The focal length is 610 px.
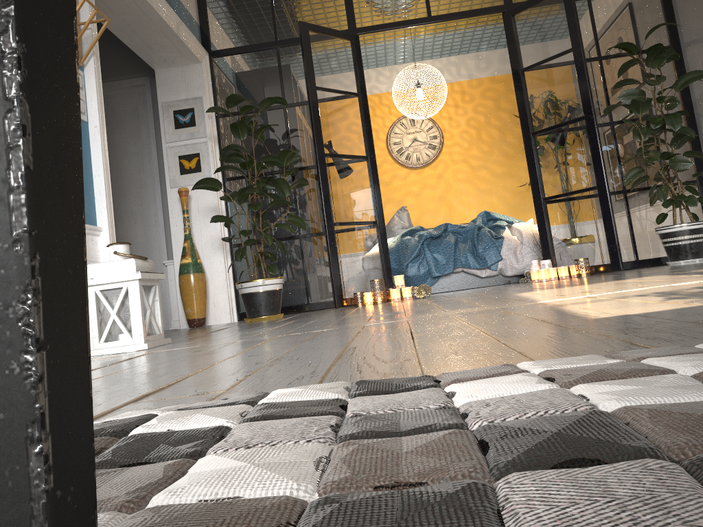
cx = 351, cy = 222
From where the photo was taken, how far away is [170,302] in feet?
17.5

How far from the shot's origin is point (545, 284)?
13.4 ft

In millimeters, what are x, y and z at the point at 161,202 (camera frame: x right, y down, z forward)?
(-1694, -172, 5419)

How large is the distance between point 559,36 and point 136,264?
3.81m

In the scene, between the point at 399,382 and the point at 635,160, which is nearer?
the point at 399,382

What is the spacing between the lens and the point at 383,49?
7.41m

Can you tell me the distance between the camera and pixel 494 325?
4.92 feet

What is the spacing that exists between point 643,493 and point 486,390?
0.29 m

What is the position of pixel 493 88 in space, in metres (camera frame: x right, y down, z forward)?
(1.84, -1.73, 7.86)

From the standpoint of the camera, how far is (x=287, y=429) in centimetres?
49

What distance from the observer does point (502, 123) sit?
7804mm

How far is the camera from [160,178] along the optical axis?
5.40 metres

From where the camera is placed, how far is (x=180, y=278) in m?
4.76

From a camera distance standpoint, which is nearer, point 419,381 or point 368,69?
point 419,381

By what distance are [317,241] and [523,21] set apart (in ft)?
8.30

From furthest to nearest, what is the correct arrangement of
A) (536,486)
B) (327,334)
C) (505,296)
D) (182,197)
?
1. (182,197)
2. (505,296)
3. (327,334)
4. (536,486)

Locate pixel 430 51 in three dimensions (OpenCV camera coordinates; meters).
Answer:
(1.00, -2.15, 7.68)

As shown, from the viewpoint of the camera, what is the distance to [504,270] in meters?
5.37

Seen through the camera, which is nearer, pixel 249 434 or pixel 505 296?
pixel 249 434

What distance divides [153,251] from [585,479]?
5484 millimetres

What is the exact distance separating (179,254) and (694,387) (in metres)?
4.91

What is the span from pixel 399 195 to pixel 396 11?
2.93 metres

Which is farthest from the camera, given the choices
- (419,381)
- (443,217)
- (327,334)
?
(443,217)
